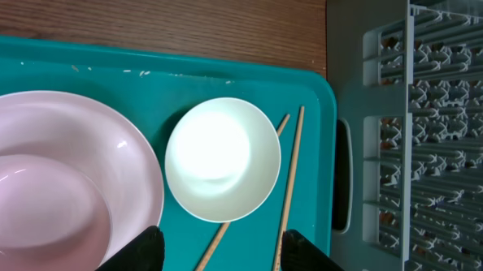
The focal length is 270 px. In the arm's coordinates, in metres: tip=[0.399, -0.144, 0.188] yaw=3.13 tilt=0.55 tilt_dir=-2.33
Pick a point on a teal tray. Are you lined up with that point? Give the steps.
Teal tray: at (10, 64)
Going straight down, the gripper lands at: (153, 170)
Error right in the picture ≈ -0.116 m
Error up in the picture ≈ 0.095 m
Picture right, in the arm's axes = (cos(yaw), sin(yaw)) = (cos(3.13), sin(3.13)) = (-1.000, 0.012)
Picture up, in the arm's axes = (-sin(yaw), cos(yaw)) = (-0.012, -1.000)
Move = error right · picture right + error up · picture up = -0.116 · (-1.000, 0.012) + 0.095 · (-0.012, -1.000) = (0.115, -0.096) m
Goal = tip + move = (0.399, -0.144) + (0.115, -0.096) = (0.514, -0.240) m
Length of the move = √(0.115² + (-0.096)²) = 0.150 m
Lined up (within 0.02 m)? 0.150 ≥ 0.02, so no
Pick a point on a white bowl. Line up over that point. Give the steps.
White bowl: at (224, 147)
Going straight down, the gripper lands at: (153, 170)
Error right in the picture ≈ 0.080 m
Error up in the picture ≈ 0.021 m
Picture right, in the arm's axes = (cos(yaw), sin(yaw)) = (cos(3.13), sin(3.13)) = (-1.000, 0.012)
Picture up, in the arm's axes = (-sin(yaw), cos(yaw)) = (-0.012, -1.000)
Move = error right · picture right + error up · picture up = 0.080 · (-1.000, 0.012) + 0.021 · (-0.012, -1.000) = (-0.080, -0.020) m
Goal = tip + move = (0.399, -0.144) + (-0.080, -0.020) = (0.319, -0.164) m
Length of the move = √((-0.080)² + (-0.020)²) = 0.082 m
Already lined up (within 0.02 m)? 0.082 ≥ 0.02, so no
